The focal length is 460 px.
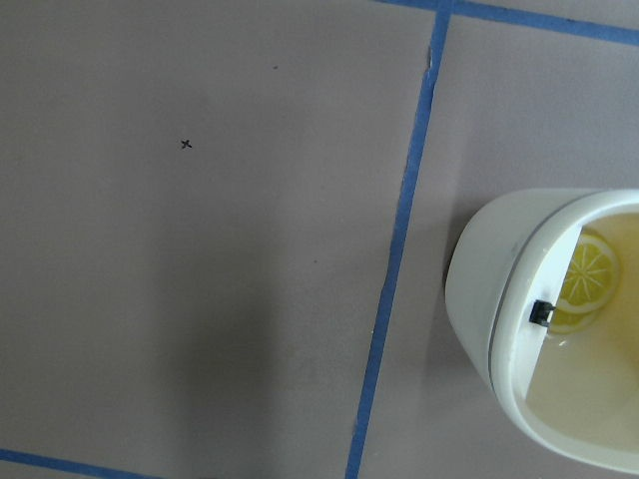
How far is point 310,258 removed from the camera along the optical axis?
13.80 inches

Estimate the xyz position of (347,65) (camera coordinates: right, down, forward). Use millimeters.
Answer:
(19, -123, 329)

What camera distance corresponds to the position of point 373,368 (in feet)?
1.187

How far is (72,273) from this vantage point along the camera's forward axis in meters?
0.357

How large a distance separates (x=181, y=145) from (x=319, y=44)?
124 mm

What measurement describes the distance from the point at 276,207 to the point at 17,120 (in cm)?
20.2

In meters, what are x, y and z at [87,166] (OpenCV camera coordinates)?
(-0.174, -0.054, 0.345)

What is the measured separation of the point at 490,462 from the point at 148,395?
280 mm

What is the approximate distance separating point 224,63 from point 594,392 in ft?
1.107

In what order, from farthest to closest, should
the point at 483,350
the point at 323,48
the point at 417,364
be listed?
the point at 417,364, the point at 323,48, the point at 483,350

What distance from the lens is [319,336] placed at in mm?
359

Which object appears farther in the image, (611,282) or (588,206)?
(611,282)

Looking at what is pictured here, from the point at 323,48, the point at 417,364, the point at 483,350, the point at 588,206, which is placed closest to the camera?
the point at 588,206

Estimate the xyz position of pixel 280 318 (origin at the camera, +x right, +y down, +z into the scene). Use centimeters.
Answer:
(-3.2, 6.3, 35.8)

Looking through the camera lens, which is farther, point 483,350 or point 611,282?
point 611,282

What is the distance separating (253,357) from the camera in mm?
363

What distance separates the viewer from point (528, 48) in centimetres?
32.5

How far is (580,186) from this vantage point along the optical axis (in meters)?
0.338

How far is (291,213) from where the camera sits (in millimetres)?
346

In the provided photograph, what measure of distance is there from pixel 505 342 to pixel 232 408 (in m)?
0.236

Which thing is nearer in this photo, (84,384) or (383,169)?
(383,169)

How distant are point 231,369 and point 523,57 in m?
0.318

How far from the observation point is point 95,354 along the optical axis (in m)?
0.366
